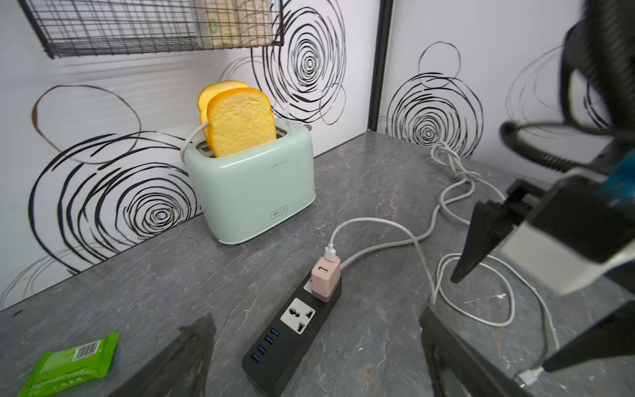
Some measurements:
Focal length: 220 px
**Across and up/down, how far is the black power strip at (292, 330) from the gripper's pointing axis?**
2.9 centimetres to the left, then 16.7 centimetres down.

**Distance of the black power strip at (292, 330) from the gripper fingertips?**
Roughly 20.3 centimetres.

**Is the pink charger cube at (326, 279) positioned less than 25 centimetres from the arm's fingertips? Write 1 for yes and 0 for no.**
1

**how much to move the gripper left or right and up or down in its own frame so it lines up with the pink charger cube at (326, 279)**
1.3 centimetres to the right, then 11.5 centimetres down.

